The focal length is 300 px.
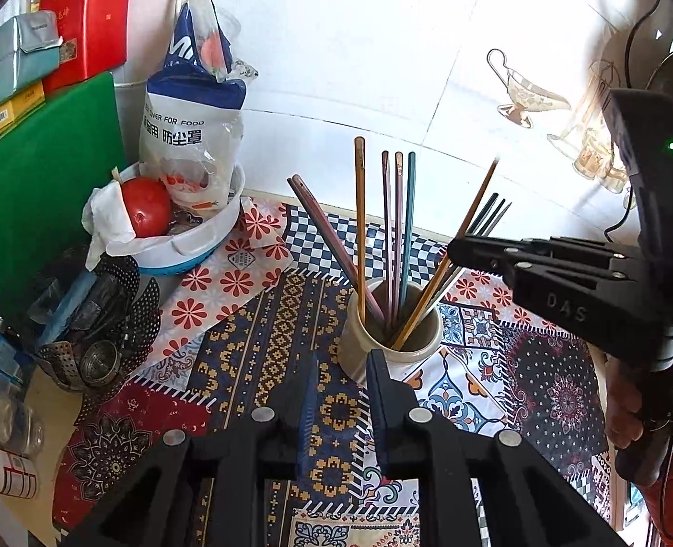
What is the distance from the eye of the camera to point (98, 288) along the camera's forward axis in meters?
0.236

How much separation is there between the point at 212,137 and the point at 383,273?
27.9 cm

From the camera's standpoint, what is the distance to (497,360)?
354 millimetres

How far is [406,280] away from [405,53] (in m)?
0.249

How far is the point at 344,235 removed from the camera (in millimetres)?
439

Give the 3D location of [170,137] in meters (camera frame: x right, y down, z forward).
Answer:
(-0.152, -0.126, 0.220)

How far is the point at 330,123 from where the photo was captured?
1.080 feet

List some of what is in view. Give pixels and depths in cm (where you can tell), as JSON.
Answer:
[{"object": "white basin", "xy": [189, 249], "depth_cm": 26.6}, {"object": "patterned cloth", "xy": [246, 359], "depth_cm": 29.8}, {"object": "beige cup", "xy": [350, 340], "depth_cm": 26.0}, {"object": "orange chopstick", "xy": [419, 306], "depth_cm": 27.2}, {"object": "green board", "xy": [31, 192]}]

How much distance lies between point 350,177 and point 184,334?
284 millimetres

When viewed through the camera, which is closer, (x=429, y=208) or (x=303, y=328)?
(x=303, y=328)

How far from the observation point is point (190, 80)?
18.8cm

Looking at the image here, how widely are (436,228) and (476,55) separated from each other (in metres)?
0.262

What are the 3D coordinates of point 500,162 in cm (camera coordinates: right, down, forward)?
(21.5, -14.8, 32.6)

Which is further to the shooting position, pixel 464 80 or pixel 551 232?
pixel 551 232

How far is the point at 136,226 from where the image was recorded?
0.241 m

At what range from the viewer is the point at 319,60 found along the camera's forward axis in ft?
0.883

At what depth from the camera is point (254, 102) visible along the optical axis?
1.031 ft

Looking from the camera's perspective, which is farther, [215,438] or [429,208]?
[429,208]
